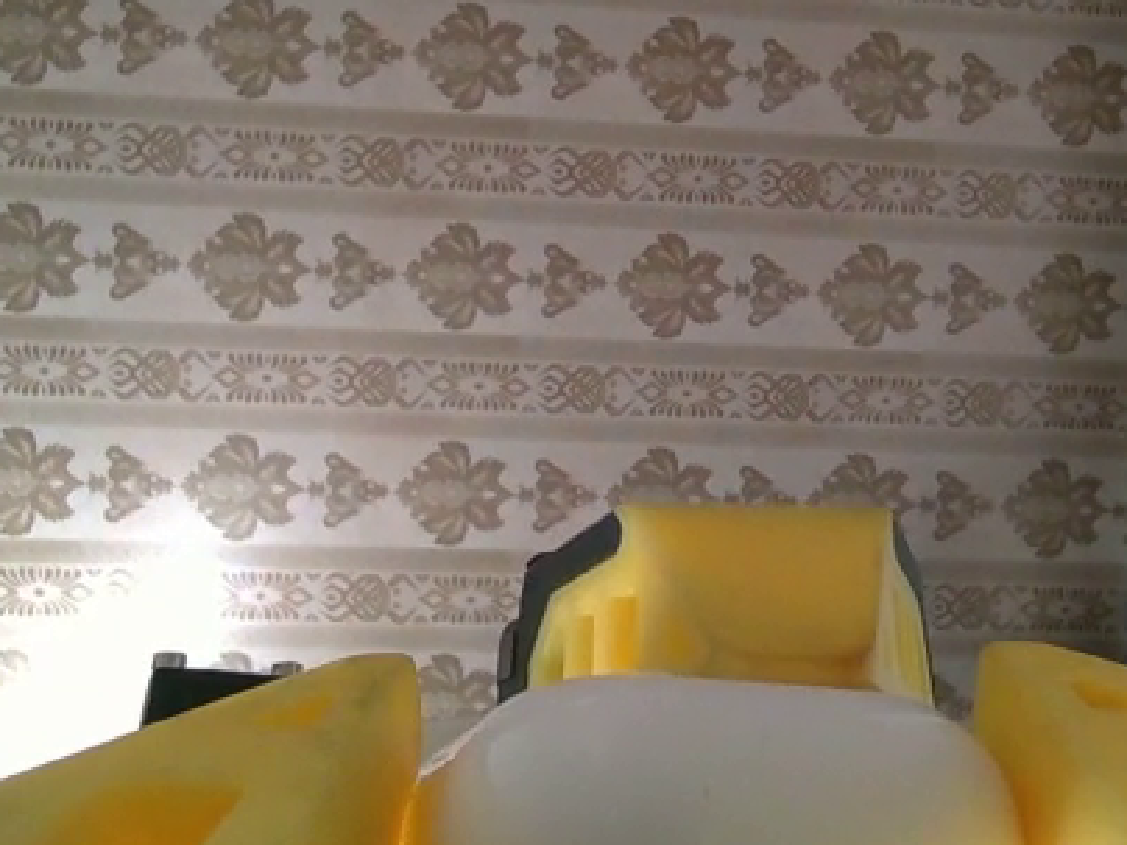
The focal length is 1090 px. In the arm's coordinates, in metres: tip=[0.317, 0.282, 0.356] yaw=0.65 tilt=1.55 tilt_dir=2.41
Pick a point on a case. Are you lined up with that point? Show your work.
Case: at (721, 824)
Spot straight below the gripper: right of the picture
Offset right in the picture ≈ 0.010 m (measured parallel to the ground, though from here the point appears left of the landing spot)
Offset up in the picture ≈ -0.016 m
Picture right, in the arm's axes = (cos(yaw), sin(yaw)) = (cos(0.65), sin(0.65)) = (0.796, 0.605)
Picture up, in the arm's axes = (-sin(yaw), cos(yaw)) = (-0.605, 0.796)
Move = offset right × picture right + offset up × picture up = 0.010 × (0.796, 0.605) + (-0.016) × (-0.605, 0.796) = (0.018, -0.007) m
New position = tip + move = (0.317, 0.282) + (0.018, -0.007) = (0.335, 0.275) m
Length of the move = √(0.018² + (-0.007)²) = 0.019 m
Lined up (within 0.02 m)? 0.019 < 0.02, so yes
